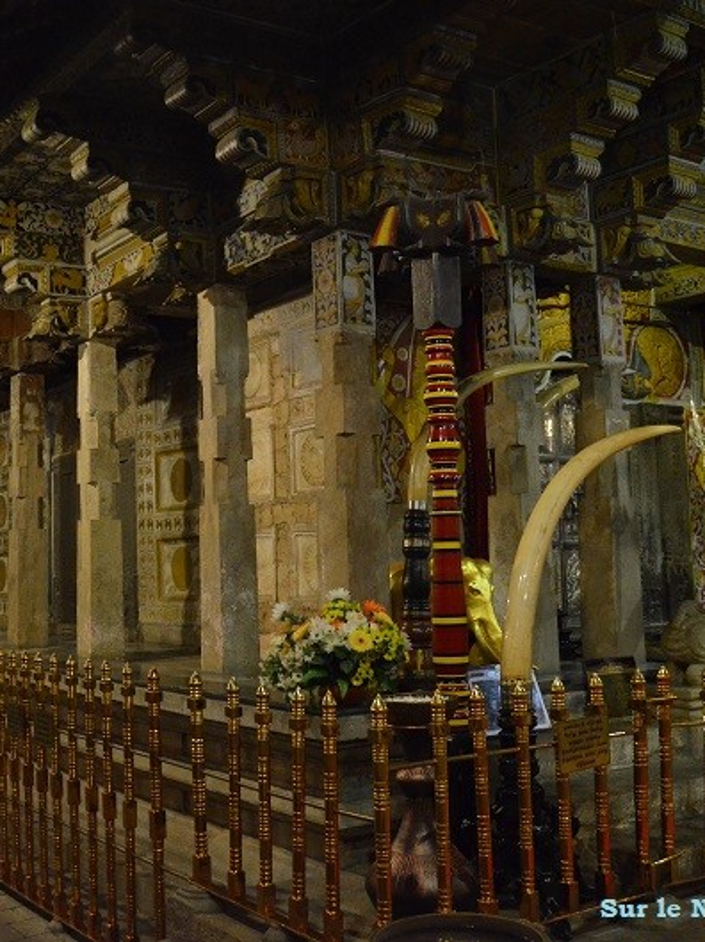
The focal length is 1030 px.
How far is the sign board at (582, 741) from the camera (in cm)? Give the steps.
Edge pixels: (574, 717), (574, 775)
Actual span ≈ 22.1 cm
Span in pixels = 775 − 717 = 58 px
Distance = focal length × actual span / span in pixels = 1030 × 22.1 / 58 = 392.5 cm
